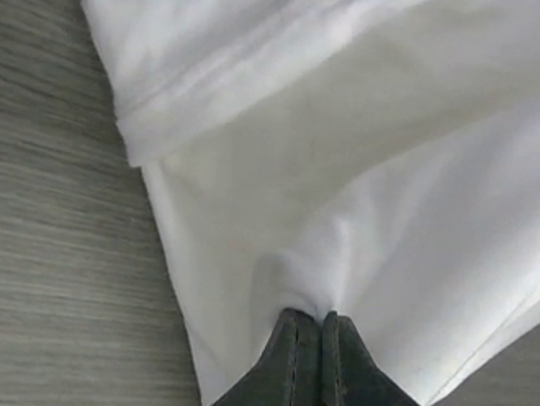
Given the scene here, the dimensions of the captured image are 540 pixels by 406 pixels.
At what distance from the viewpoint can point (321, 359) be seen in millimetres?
108

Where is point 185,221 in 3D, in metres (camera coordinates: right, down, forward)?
(-0.028, 0.007, 0.223)

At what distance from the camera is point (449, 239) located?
0.164m

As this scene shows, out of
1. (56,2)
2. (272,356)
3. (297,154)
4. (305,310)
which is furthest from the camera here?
(297,154)

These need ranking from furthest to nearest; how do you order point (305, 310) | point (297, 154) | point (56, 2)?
point (297, 154) > point (56, 2) > point (305, 310)

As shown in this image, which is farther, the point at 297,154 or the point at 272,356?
the point at 297,154

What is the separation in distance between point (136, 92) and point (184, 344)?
0.103 metres

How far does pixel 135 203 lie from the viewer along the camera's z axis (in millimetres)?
224

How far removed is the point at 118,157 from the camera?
0.216 m

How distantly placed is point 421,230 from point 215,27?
3.38 inches

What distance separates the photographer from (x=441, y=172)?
0.551ft

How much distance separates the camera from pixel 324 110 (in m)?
0.212

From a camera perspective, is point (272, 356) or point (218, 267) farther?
point (218, 267)

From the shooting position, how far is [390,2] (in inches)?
7.93

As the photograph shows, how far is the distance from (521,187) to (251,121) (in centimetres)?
8.8

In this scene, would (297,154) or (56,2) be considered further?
(297,154)

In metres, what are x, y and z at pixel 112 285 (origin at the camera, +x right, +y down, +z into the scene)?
(-0.054, 0.029, 0.228)

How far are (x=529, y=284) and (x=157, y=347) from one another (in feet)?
0.461

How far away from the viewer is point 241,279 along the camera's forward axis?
225 millimetres

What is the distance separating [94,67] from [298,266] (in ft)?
0.334

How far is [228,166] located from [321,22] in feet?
0.189

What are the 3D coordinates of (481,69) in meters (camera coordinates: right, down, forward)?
(0.069, -0.043, 0.206)

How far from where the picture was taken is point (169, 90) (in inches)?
7.68
